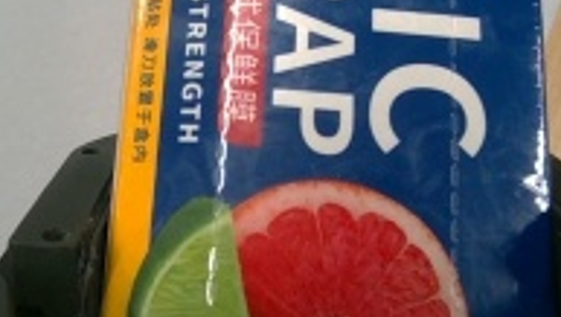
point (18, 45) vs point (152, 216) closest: Point (152, 216)
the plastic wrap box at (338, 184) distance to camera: 8 centimeters
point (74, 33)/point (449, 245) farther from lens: Point (74, 33)
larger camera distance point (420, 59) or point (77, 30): Point (77, 30)
